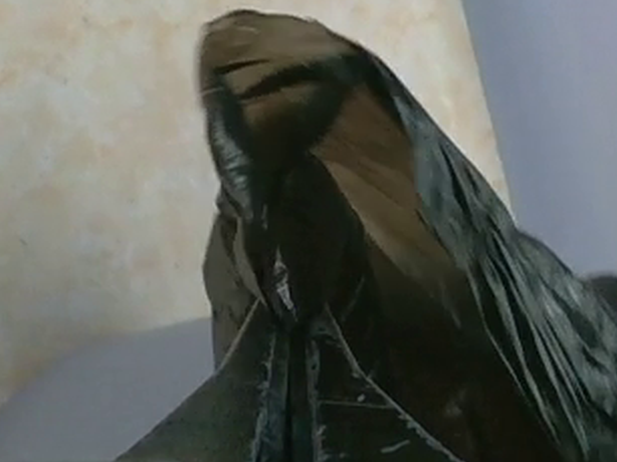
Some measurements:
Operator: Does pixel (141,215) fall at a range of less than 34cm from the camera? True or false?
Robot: False.
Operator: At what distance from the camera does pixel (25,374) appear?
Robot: The camera is 51.7cm from pixel (25,374).
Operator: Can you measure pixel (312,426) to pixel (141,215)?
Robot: Roughly 51.1cm in a straight line.
